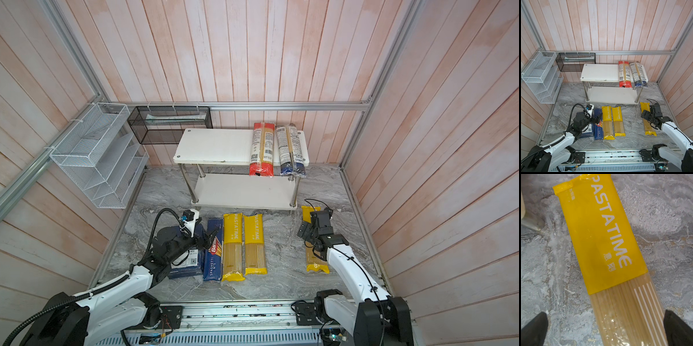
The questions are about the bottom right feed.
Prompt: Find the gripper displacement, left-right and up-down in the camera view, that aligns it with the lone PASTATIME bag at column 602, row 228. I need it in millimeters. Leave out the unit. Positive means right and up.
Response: [0, 40]

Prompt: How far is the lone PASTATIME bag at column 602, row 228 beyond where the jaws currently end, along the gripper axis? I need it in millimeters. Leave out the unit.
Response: 91

